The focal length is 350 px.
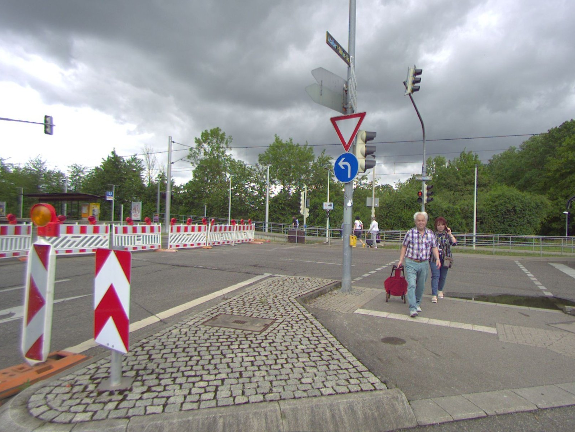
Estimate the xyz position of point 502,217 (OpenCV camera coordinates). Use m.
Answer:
(20.41, 0.10, 32.73)

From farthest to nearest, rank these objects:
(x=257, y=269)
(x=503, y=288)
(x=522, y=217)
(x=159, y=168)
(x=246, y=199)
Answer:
(x=159, y=168), (x=246, y=199), (x=522, y=217), (x=257, y=269), (x=503, y=288)

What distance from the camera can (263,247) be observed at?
53.8ft

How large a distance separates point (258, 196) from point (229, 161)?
213 inches

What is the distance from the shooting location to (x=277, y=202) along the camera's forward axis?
39.4 metres

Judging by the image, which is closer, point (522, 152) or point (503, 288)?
point (503, 288)

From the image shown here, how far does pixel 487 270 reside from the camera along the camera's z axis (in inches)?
407

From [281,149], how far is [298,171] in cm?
384

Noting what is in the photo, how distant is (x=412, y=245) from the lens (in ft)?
18.4

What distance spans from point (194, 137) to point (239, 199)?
34.9 ft

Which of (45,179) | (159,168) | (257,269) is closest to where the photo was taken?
(257,269)

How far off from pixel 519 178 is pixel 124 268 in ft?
231

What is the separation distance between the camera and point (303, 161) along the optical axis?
3853 centimetres

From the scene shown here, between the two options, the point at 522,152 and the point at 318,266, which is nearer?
the point at 318,266

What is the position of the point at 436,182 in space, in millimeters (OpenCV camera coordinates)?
(24535, -5283, 57415)

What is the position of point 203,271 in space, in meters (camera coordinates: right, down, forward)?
(-2.15, 1.38, 9.20)

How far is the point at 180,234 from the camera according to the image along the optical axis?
23.3m

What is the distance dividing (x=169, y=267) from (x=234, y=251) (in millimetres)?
4458

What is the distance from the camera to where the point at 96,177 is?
52752 mm

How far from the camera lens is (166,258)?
38.3 feet

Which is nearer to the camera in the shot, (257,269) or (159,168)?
(257,269)

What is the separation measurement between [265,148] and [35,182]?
46759 mm

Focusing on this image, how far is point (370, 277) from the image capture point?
29.5 ft
